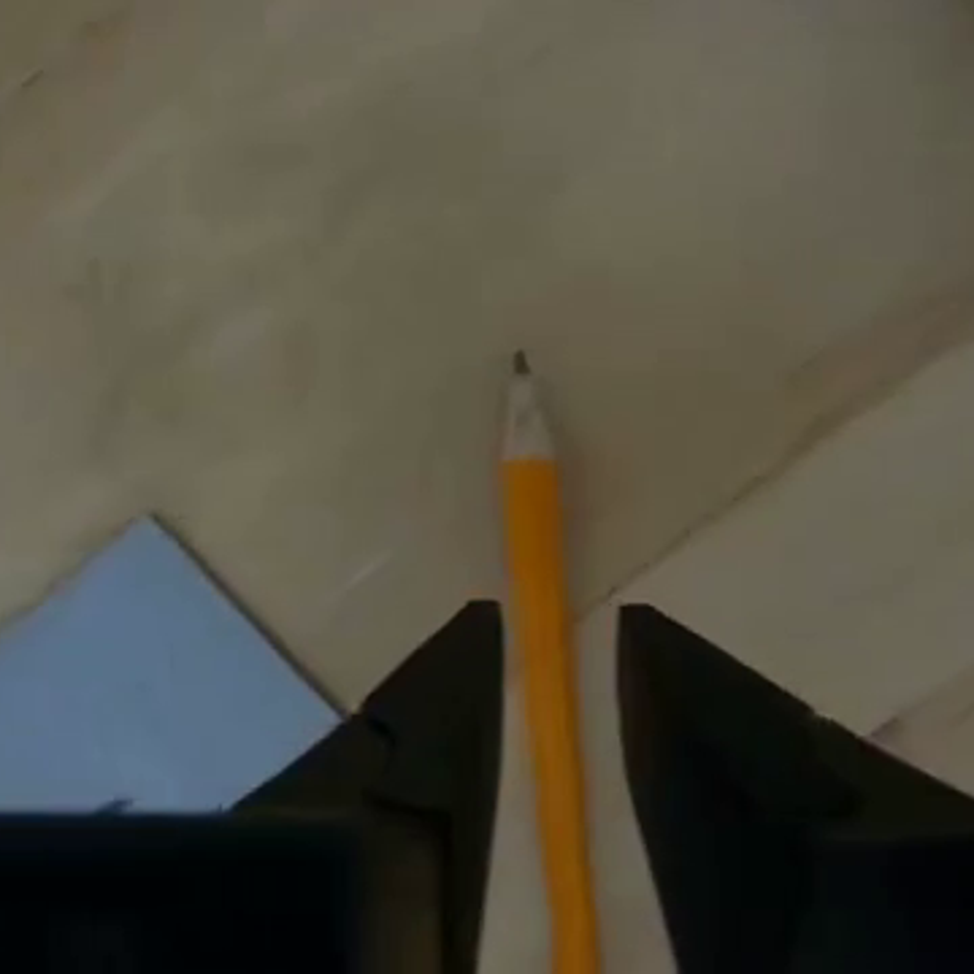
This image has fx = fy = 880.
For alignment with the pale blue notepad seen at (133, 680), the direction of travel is left.
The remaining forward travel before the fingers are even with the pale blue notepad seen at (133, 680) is 0.016 meters.
